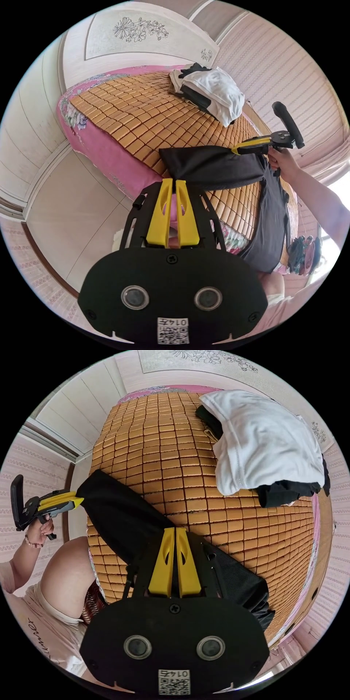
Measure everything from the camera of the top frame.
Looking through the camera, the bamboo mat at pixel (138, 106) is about 30 centimeters away.
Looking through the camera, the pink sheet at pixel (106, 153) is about 24 centimeters away.
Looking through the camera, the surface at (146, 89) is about 36 centimeters away.
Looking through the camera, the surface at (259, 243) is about 29 centimeters away.
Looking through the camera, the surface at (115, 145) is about 23 centimeters away.
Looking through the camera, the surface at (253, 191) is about 38 centimeters away.
